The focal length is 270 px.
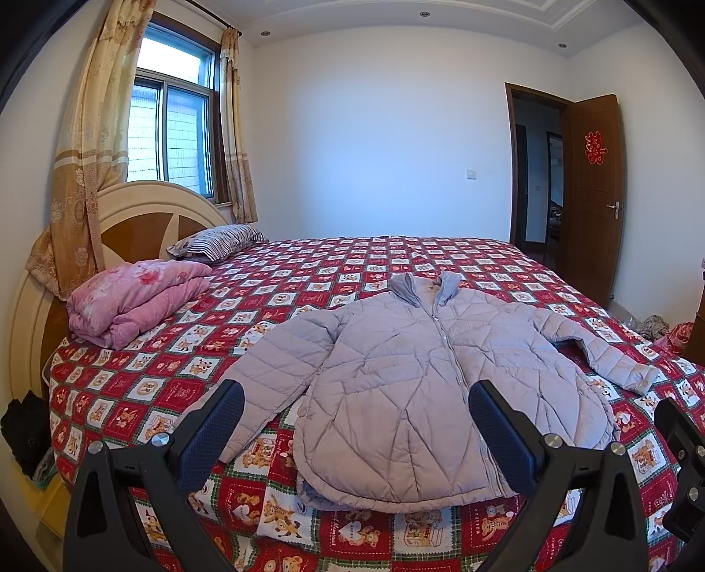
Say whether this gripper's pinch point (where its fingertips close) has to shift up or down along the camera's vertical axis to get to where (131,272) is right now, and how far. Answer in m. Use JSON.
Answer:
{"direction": "up", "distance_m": 0.143}

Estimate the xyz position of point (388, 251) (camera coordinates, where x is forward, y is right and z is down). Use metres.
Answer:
(1.337, 0.169, -0.263)

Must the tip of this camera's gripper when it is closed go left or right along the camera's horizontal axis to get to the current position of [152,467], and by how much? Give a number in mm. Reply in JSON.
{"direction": "left", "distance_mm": 56}

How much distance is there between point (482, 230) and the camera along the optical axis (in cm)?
233.4

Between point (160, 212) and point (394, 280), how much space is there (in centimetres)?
131.5

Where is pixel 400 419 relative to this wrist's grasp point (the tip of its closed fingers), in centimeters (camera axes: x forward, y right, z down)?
(20.1, 6.0, 11.8)

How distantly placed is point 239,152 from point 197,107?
1.856ft

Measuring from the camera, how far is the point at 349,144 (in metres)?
2.125

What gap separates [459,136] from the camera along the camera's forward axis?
1.991m

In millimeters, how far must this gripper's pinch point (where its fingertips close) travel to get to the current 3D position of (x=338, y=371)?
313

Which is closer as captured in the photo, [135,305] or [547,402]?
[547,402]

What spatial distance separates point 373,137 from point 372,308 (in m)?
2.057

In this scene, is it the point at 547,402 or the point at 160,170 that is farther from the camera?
the point at 160,170

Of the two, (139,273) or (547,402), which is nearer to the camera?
(547,402)

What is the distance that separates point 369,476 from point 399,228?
235.5cm

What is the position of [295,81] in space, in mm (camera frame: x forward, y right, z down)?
(1860, -556, -2074)

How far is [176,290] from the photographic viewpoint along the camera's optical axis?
79.0cm

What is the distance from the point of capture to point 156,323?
673 mm

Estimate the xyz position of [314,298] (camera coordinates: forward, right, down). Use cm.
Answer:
(80.7, -12.1, -1.6)

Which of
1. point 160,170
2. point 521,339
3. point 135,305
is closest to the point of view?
point 521,339

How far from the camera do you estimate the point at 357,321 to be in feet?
1.881

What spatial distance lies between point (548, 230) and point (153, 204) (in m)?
5.051

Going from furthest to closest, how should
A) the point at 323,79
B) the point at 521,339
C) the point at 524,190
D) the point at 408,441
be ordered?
the point at 524,190 > the point at 323,79 > the point at 521,339 > the point at 408,441

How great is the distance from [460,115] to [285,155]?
1.668 metres

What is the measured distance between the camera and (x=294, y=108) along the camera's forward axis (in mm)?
1984

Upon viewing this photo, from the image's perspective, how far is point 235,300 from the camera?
32.94 inches

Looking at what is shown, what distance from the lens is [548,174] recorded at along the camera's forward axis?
322.4cm
